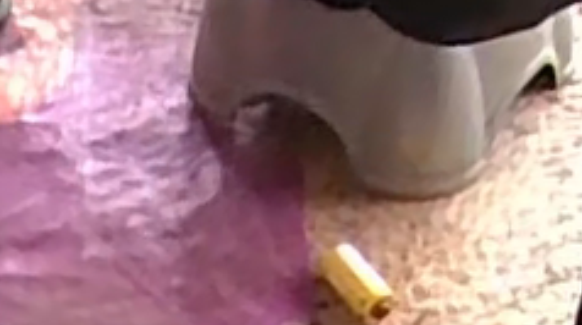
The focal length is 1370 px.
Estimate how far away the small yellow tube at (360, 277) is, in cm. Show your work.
Endpoints: (328, 249), (385, 316)
Physical size ≈ 5.6 cm
Apparent size = √((385 − 328)² + (316 − 249)²) = 88 px
Distance from the camera = focal length × physical size ÷ apparent size = 1370 × 5.6 ÷ 88 = 87.2 cm
